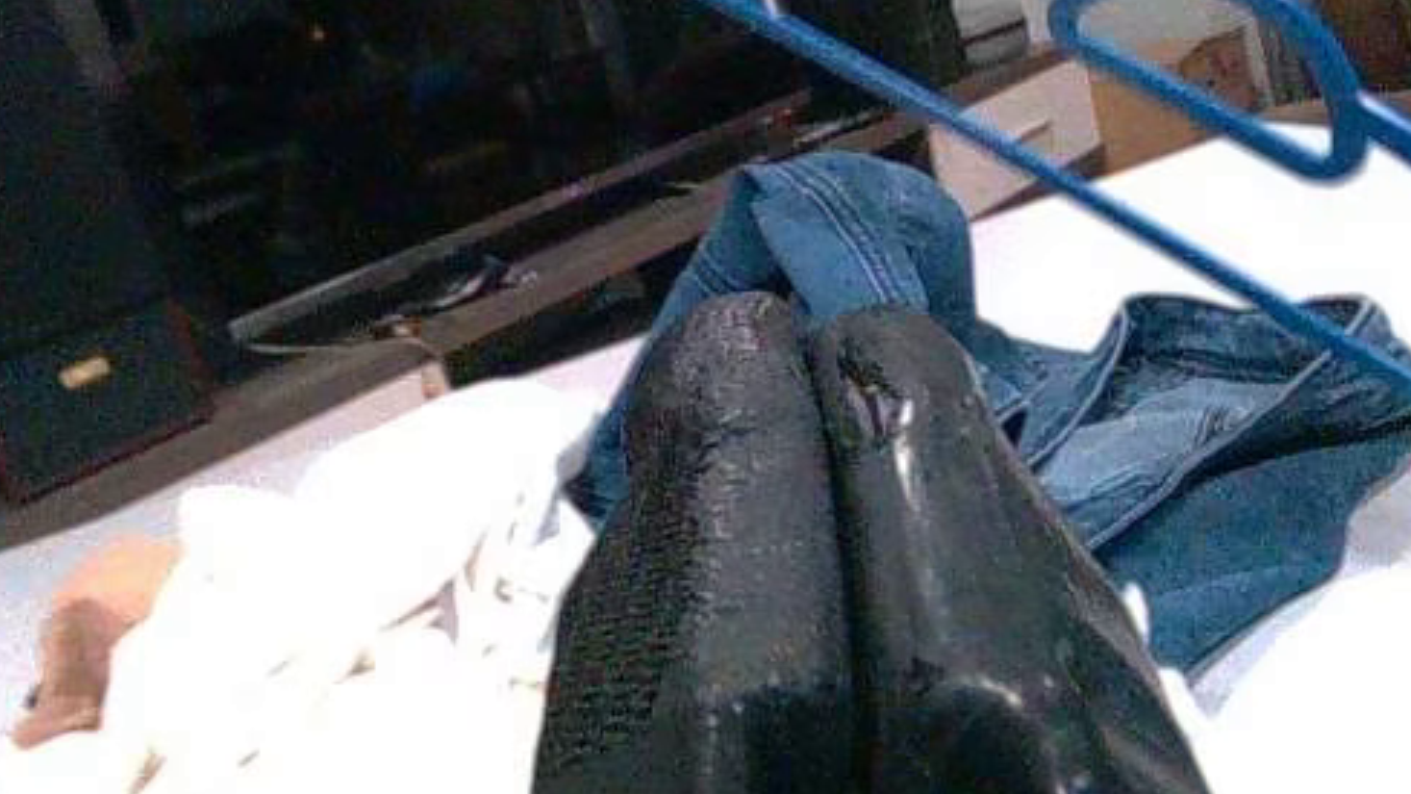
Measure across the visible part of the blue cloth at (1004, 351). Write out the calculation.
Actual span ≈ 23.2 cm
Edge pixels: (734, 179), (1338, 563)
Apparent span = √((1338 − 734)² + (563 − 179)²) = 716 px
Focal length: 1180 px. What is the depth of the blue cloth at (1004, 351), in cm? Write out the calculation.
Distance from the camera = focal length × actual span ÷ apparent span = 1180 × 23.2 ÷ 716 = 38.2 cm
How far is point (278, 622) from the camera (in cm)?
36.8
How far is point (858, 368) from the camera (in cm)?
8.2
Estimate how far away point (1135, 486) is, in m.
0.360
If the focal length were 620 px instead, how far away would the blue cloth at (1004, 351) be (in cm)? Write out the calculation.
Distance from the camera = focal length × actual span ÷ apparent span = 620 × 23.2 ÷ 716 = 20.1 cm
